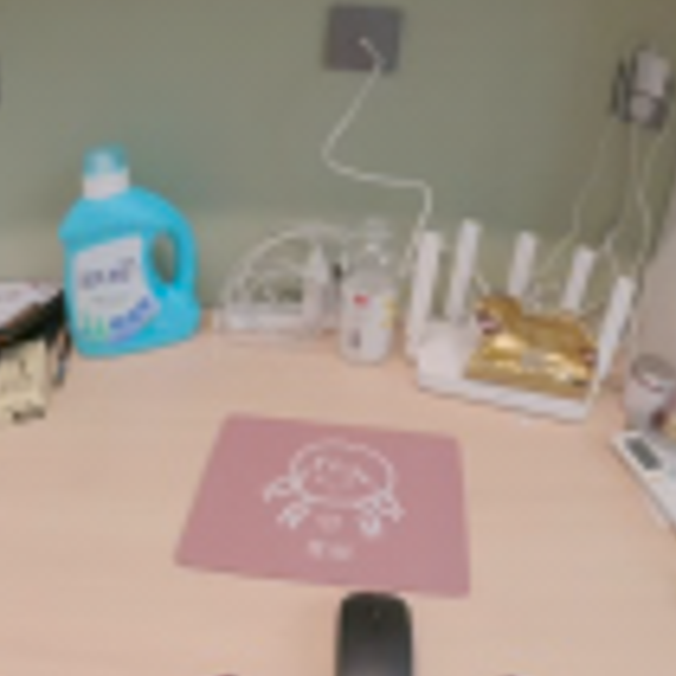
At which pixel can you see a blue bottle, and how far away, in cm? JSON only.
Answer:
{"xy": [125, 254], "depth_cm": 66.7}

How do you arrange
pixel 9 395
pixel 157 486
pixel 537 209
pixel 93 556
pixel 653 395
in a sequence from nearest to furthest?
pixel 93 556, pixel 157 486, pixel 9 395, pixel 653 395, pixel 537 209

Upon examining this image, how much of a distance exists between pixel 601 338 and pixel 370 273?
0.293 metres

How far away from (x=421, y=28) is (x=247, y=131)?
0.260m

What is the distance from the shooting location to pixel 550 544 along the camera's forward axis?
1.595ft

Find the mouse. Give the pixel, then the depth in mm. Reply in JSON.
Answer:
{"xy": [376, 653], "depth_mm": 355}

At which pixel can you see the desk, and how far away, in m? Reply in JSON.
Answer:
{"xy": [99, 569], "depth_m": 0.437}

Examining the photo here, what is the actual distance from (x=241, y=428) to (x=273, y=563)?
18.7cm

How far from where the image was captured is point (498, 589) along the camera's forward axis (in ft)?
1.445

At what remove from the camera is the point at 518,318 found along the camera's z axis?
2.098 feet

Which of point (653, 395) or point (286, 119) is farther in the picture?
point (286, 119)

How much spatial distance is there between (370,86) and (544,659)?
26.25 inches

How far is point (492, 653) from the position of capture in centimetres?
38.5

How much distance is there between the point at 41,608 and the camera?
0.396 metres

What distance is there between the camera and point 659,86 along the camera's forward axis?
0.600 m

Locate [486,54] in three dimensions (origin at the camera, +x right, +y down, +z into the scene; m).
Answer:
(0.178, -0.380, 0.644)

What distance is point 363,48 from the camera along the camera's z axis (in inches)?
25.42

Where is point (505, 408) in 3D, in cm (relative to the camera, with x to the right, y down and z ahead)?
(20.4, 8.1, 66.6)

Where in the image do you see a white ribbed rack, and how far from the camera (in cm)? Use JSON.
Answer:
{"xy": [505, 395], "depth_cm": 65.1}

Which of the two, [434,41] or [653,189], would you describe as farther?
[653,189]

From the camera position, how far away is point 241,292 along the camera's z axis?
2.680 feet
